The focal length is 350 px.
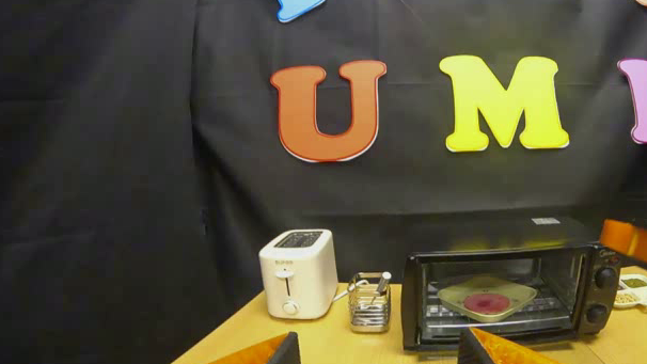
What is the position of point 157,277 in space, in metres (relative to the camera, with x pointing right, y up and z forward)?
(-0.441, -0.270, 0.783)

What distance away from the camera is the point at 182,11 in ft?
2.74

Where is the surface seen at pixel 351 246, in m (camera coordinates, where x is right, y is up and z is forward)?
(0.070, -0.188, 0.865)

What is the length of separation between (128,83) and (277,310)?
69.7cm

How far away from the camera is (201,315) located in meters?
0.88

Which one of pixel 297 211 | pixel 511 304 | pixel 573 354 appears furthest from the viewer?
pixel 297 211

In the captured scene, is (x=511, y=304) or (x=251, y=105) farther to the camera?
(x=251, y=105)

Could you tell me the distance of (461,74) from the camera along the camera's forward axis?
2.550 ft

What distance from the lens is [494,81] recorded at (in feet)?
2.48

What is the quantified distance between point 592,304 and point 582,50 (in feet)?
2.47

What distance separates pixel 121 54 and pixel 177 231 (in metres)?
0.54

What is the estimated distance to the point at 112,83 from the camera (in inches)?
27.26

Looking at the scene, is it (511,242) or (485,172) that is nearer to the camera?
(511,242)

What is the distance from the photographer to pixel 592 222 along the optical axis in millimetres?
678

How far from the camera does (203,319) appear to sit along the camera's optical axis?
0.88 metres

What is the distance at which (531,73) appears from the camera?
0.72 metres

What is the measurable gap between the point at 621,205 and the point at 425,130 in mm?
598

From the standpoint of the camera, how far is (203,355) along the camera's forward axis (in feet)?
1.57

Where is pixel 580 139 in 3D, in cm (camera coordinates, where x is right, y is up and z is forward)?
(64.9, 13.2, 68.8)

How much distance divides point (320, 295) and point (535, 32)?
2.983 feet

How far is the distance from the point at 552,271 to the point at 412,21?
77.3 cm

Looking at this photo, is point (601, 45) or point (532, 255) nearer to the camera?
point (532, 255)

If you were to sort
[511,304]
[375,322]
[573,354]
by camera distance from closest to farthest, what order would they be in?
[573,354], [511,304], [375,322]
